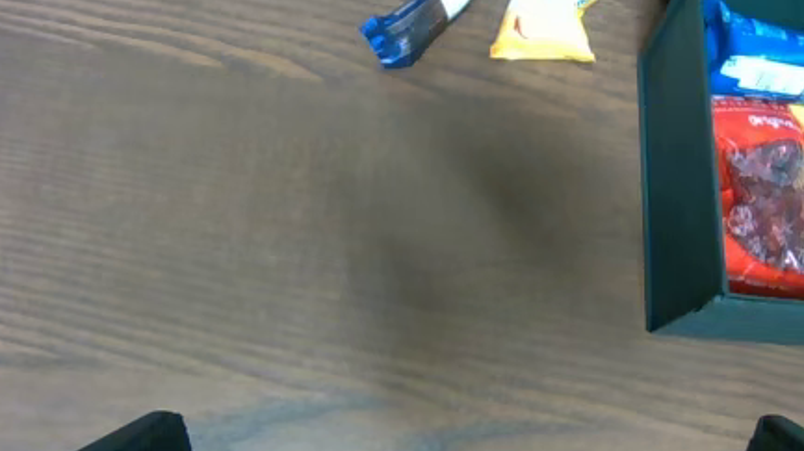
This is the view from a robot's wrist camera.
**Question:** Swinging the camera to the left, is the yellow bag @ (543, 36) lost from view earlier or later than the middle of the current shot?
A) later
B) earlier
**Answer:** B) earlier

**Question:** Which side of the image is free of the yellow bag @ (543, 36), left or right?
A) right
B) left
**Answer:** B) left

